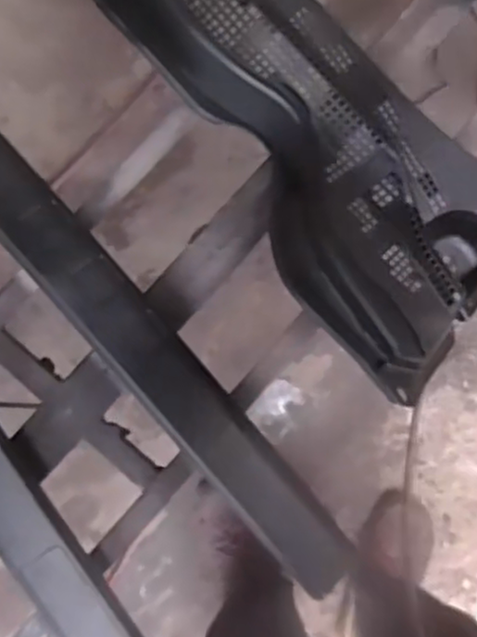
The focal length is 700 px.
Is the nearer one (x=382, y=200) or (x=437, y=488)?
(x=382, y=200)

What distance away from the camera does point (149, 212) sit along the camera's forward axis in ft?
3.893

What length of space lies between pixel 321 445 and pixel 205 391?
1.889 feet

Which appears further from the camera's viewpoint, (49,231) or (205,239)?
(205,239)

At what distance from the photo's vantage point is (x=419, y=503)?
3.927 ft

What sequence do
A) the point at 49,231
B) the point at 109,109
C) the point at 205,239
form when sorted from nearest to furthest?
the point at 49,231 < the point at 205,239 < the point at 109,109

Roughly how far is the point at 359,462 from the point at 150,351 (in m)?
0.651

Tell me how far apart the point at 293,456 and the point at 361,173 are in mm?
656

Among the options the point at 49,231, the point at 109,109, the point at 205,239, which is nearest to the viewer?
the point at 49,231

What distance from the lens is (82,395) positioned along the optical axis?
703 mm

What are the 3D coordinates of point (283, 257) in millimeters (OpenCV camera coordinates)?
(45, -62, 700)

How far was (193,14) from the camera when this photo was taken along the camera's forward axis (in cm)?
64.4

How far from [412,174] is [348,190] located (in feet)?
0.261

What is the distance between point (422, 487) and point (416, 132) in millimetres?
722

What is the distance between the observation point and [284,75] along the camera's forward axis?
67.0 cm

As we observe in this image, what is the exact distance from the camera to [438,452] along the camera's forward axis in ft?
4.147

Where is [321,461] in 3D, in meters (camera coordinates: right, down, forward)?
(0.142, 0.243, 1.232)

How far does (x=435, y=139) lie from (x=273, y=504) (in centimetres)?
40.8

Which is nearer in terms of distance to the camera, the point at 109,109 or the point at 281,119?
the point at 281,119

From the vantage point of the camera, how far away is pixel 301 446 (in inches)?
48.55

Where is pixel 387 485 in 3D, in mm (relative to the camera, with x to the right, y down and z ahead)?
(251, 279, 1219)

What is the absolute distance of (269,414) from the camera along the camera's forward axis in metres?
1.241

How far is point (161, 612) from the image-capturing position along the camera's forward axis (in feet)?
3.948
